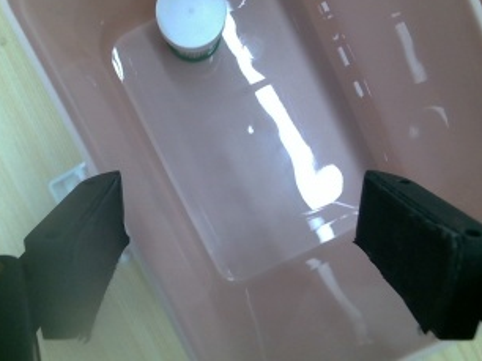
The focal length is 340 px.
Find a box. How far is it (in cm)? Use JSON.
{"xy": [255, 155], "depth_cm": 25.6}
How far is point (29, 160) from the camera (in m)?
0.259
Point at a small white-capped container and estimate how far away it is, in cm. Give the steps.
Position in the image: (192, 13)
Edge pixels: (156, 21), (224, 21)
Apparent size = 224 - 156 = 68 px
True size ~ 3.8 cm
Distance from the camera = focal length * true size / apparent size = 340 * 3.8 / 68 = 19.0 cm
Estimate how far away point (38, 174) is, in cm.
25.9
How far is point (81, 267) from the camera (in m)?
0.070
